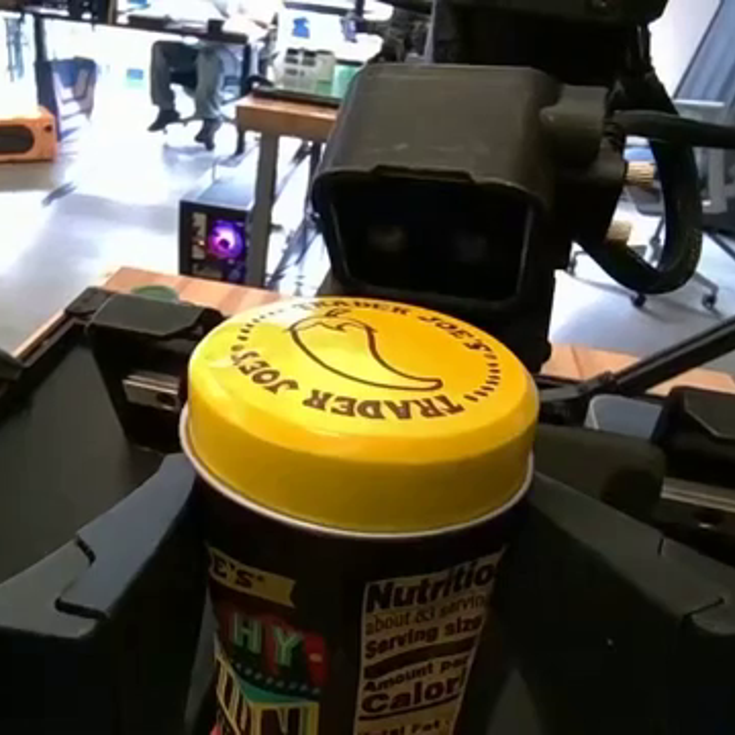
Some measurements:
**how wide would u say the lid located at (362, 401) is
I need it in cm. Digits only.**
4.4

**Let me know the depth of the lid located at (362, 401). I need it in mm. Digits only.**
82

